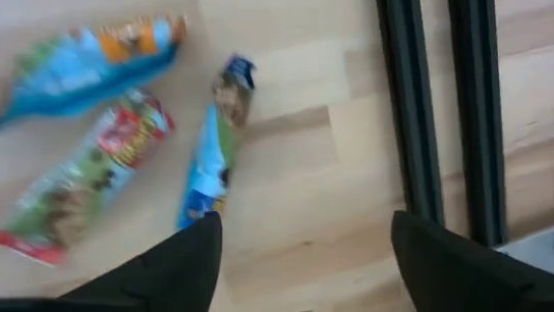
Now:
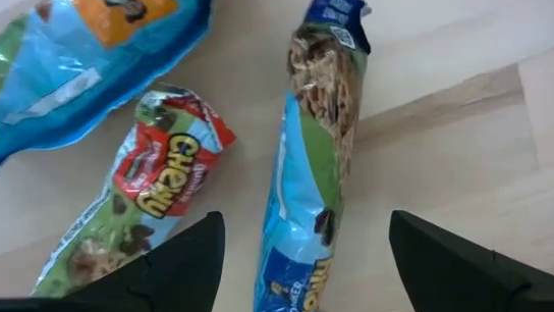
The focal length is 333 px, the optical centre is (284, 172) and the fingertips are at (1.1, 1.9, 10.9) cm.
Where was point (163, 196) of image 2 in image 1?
[130, 154]
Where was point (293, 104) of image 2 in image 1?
[212, 108]
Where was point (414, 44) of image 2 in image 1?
[277, 88]
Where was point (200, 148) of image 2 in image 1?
[156, 128]
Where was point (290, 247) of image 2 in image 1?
[203, 187]
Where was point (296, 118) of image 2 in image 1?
[213, 115]
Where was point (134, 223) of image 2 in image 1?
[107, 169]
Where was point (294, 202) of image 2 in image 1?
[208, 161]
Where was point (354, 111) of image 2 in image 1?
[243, 117]
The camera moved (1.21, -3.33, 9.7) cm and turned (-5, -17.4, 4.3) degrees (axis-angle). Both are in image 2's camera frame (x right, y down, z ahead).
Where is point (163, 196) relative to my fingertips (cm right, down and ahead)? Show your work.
Same point in image 1: (130, 154)
Lens distortion: small
Without the rotation = (130, 154) rotated by (5, 17.4, -4.3) degrees = (238, 134)
Parallax in x = 238 − 163 = 75 px
Pixels from centre = 238 − 284 = -46 px
Depth = (focal length × move right − pixels from centre × move ahead) ÷ parallax = (333 × 1.21 − (-46) × 9.7) ÷ 75 = (402.93 − (-446.2)) ÷ 75 = 849.13 ÷ 75 = 11.3 cm
Right of the camera = (x − centre x) × depth ÷ focal length = (163 − 284) × 11.3 ÷ 333 = -4.1 cm
Down from the camera = (y − centre y) × depth ÷ focal length = (196 − 172) × 11.3 ÷ 333 = 0.8 cm
From the fingertips = (right, down, depth) − fingertips = (-4.1, 0.8, 11.3) − (1.1, 1.9, 10.9) = (-5.2, -1.1, 0.4) cm
Between the fingers? no
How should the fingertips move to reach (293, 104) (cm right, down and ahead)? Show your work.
Same point in image 1: (212, 108)
Lens distortion: small
Without the rotation = (212, 108) rotated by (5, 17.4, -4.3) degrees = (308, 81)
Parallax in y = 81 − 104 = -23 px
Pixels from centre = 81 − 172 = -91 px
Depth = (focal length × move down − pixels from centre × move ahead) ÷ parallax = (333 × (-3.33) − (-91) × 9.7) ÷ (-23) = (-1108.89 − (-882.7)) ÷ (-23) = -226.19 ÷ (-23) = 9.8 cm
Right of the camera = (x − centre x) × depth ÷ focal length = (293 − 284) × 9.8 ÷ 333 = 0.3 cm
Down from the camera = (y − centre y) × depth ÷ focal length = (104 − 172) × 9.8 ÷ 333 = -2.0 cm
From the fingertips = (right, down, depth) − fingertips = (0.3, -2.0, 9.8) − (1.1, 1.9, 10.9) = (-0.8, -3.9, -1.1) cm
Between the fingers? no
